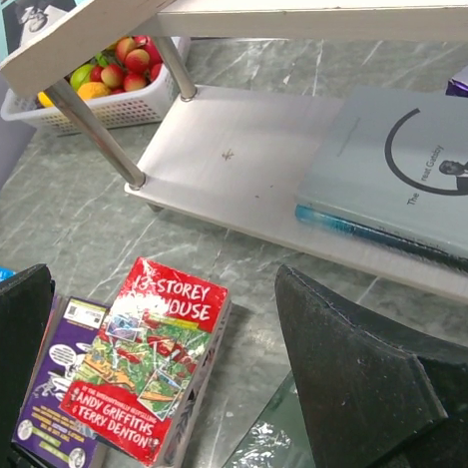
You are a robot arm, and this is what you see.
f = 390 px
left or right of the jaws: the purple cover at (45, 432)
Answer in a sentence. The answer is left.
From the tips of the fingers, how far forward along the approach axis is the purple cover at (45, 432)? Tell me briefly. 3 cm more.
